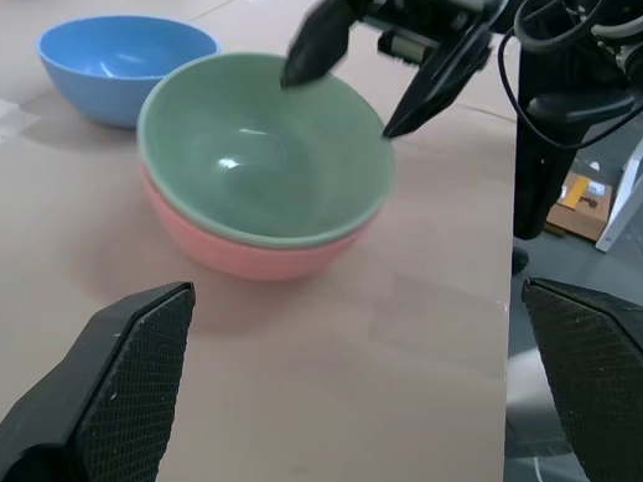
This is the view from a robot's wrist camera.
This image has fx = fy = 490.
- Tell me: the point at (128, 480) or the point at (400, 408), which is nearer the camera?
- the point at (128, 480)
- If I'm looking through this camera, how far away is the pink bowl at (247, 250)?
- 8.8 in
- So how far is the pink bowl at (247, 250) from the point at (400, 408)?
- 4.0 in
